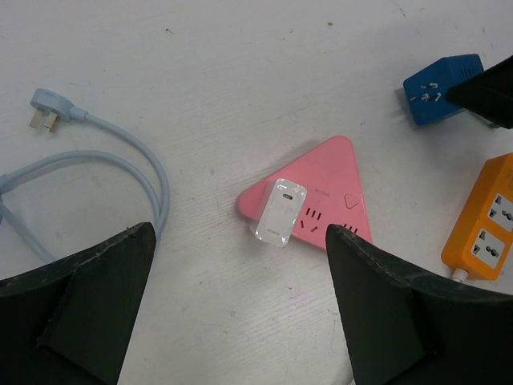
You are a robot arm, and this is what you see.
Operator: Is the pointing axis of your fingers within 4.5 centimetres of the small white charger plug located at <280, 212>?
Robot: no
Operator: Figure out the distance from the fingertips to the blue adapter cube located at <437, 87>. Measure in centimetres. Roughly is fine. Just the number.
Robot: 33
Operator: Which would be closer to the fingertips, the pink triangular plastic socket block located at <325, 180> or the orange power strip located at <485, 217>?
Robot: pink triangular plastic socket block
Operator: if the hand moves 3.5 centimetres straight ahead, does it still fall short of the small white charger plug located at <280, 212>
Robot: yes
